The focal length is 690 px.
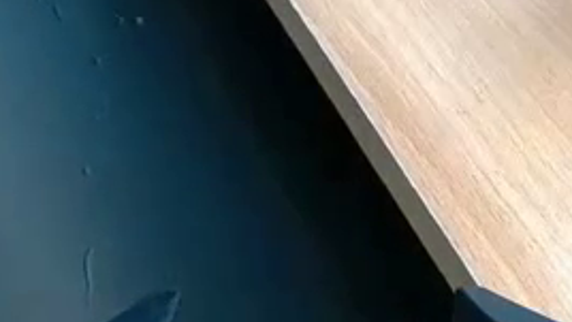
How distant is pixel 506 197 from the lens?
17.8cm

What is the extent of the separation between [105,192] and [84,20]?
0.230 feet

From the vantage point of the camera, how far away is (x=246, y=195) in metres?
0.216

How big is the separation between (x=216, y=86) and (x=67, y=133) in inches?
2.05

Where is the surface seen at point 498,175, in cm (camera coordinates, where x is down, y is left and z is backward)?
(0.4, -5.5, -18.1)

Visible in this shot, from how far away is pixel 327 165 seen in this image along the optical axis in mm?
226

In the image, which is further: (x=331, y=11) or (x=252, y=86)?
(x=252, y=86)

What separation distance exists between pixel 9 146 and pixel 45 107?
1.8cm

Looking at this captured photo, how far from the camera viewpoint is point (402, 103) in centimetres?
18.7

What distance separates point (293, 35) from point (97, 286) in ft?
0.299

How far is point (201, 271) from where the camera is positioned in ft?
0.655

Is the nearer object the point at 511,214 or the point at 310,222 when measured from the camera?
the point at 511,214

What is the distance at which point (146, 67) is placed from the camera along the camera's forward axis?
23.6 cm

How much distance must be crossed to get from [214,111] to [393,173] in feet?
0.247

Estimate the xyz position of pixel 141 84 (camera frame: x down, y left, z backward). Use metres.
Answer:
(-0.026, 0.048, -0.232)

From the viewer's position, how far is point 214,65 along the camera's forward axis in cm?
24.1

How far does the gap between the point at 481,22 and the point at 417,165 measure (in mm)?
56

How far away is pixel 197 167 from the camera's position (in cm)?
21.8

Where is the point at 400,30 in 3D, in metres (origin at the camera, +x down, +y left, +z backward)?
(-0.037, -0.032, -0.201)

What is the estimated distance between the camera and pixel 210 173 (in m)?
0.218

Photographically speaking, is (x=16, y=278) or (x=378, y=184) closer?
(x=16, y=278)
